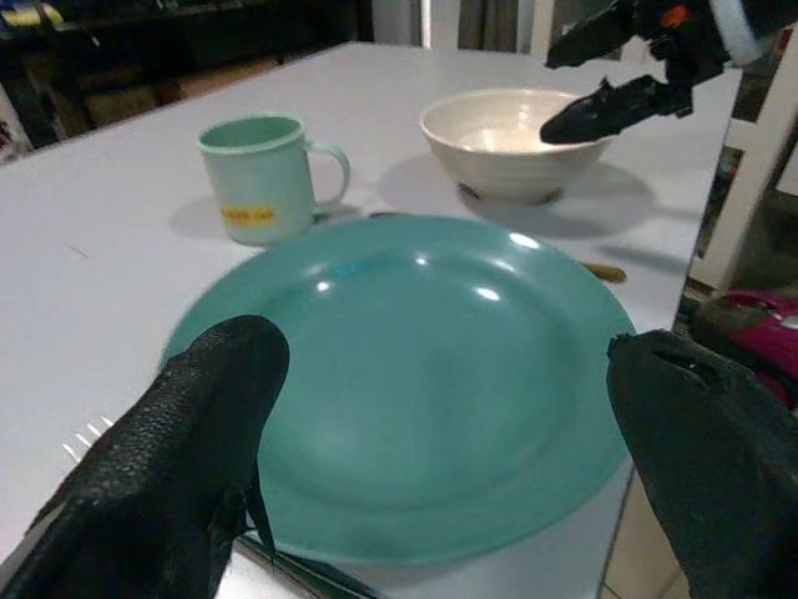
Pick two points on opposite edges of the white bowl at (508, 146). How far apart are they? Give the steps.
Real size ≈ 12.5 cm
Endpoints: (430, 146), (605, 146)
Size in the image = 605 - 430 = 175 px
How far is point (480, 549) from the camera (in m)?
0.170
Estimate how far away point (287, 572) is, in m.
0.192
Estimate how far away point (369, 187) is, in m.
0.454
